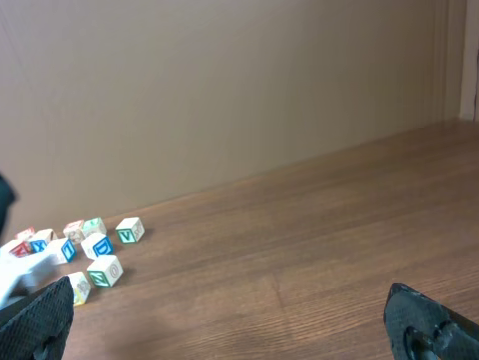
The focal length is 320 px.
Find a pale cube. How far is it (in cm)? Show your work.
Location: (96, 245)
Edge pixels: (83, 250), (109, 241)
Size in pixels = √((109 - 83)² + (250 - 241)²) = 28 px
Real size ≈ 4.2 cm
Depth = focal length × real size / size in pixels = 320 × 4.2 / 28 = 48.0 cm
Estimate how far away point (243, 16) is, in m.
0.54
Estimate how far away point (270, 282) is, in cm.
36.7
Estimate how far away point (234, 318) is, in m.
0.33
